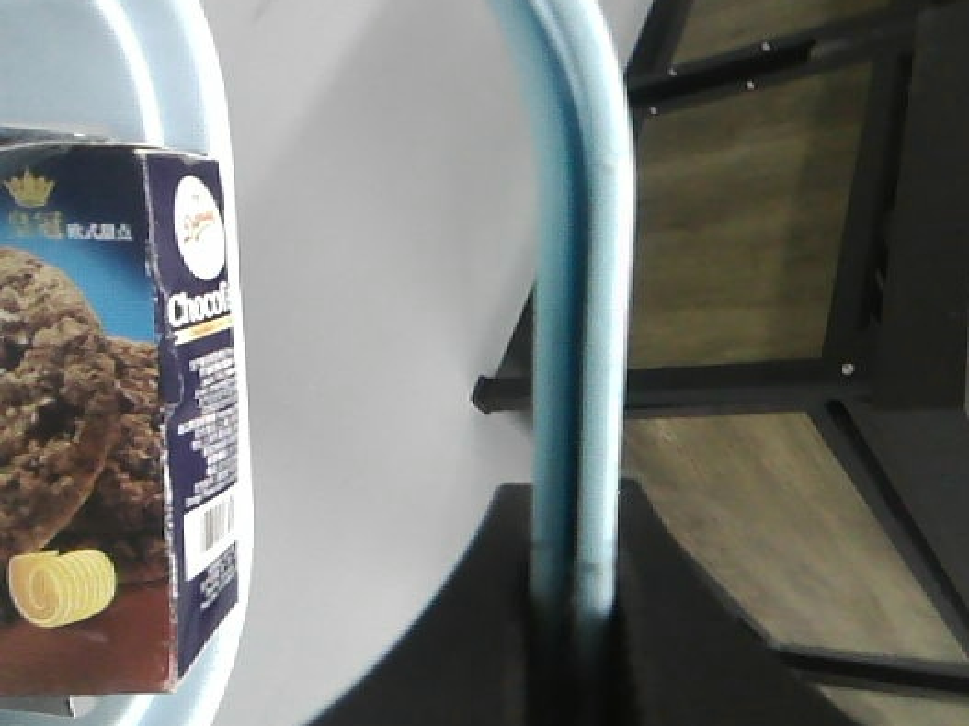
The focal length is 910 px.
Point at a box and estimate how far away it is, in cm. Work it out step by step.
Position in the image: (116, 300)
Edges: (118, 146), (118, 691)
Span in pixels = 691 - 146 = 545 px
Real span ≈ 12.1 cm
Depth = focal length × real span / span in pixels = 910 × 12.1 / 545 = 20.2 cm
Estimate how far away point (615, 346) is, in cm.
9.6
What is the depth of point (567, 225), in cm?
9.2
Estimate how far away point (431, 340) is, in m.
1.39
